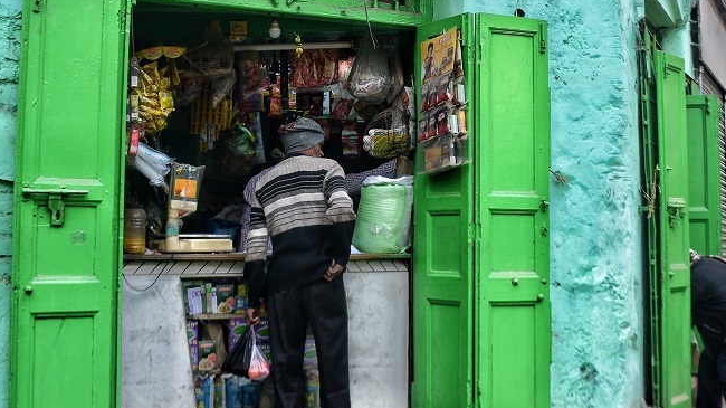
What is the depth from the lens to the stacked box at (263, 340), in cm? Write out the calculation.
Opposite edges: (265, 319), (268, 361)
Physical size across the view ≈ 25.8 cm
Apparent size = sqrt((268 - 265)^2 + (361 - 319)^2) = 42 px
Focal length ≈ 900 px
Distance = focal length * physical size / apparent size = 900 * 25.8 / 42 = 552.9 cm
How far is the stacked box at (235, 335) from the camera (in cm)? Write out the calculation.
Opposite edges: (245, 319), (227, 348)
Physical size across the view ≈ 21.1 cm
Apparent size = sqrt((245 - 227)^2 + (348 - 319)^2) = 34 px
Distance = focal length * physical size / apparent size = 900 * 21.1 / 34 = 558.5 cm
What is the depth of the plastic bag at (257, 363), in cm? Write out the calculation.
Opposite edges: (255, 341), (249, 378)
Physical size across the view ≈ 21.7 cm
Apparent size = sqrt((255 - 249)^2 + (378 - 341)^2) = 37 px
Distance = focal length * physical size / apparent size = 900 * 21.7 / 37 = 527.8 cm
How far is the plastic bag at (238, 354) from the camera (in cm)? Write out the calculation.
Opposite edges: (246, 324), (235, 375)
Physical size across the view ≈ 30.7 cm
Apparent size = sqrt((246 - 235)^2 + (375 - 324)^2) = 52 px
Distance = focal length * physical size / apparent size = 900 * 30.7 / 52 = 531.3 cm
